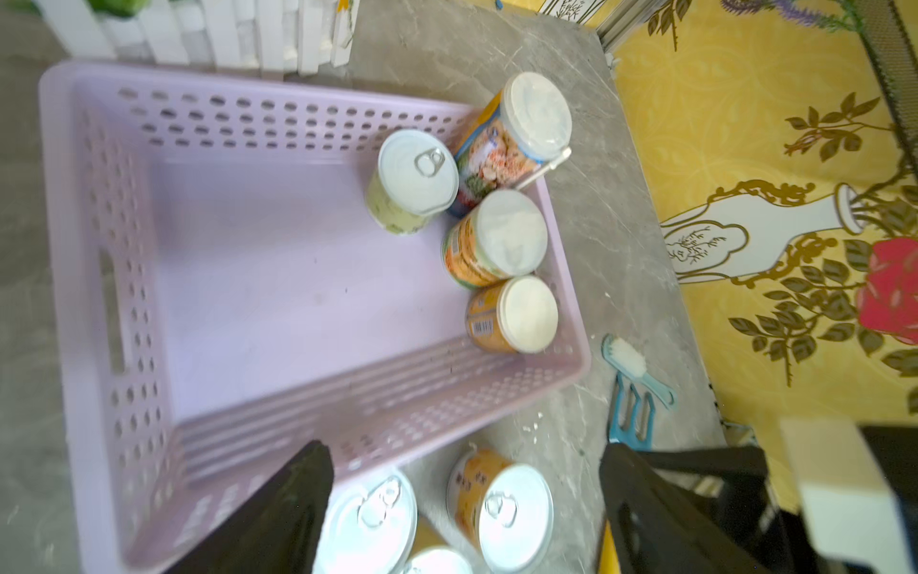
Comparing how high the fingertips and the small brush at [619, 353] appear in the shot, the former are lower.
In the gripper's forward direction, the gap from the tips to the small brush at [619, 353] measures 11.0 inches.
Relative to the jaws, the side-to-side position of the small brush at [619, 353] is 8.4 inches right.
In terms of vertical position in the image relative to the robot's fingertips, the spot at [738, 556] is further down.
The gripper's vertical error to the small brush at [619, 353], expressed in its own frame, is 7.5 inches down.
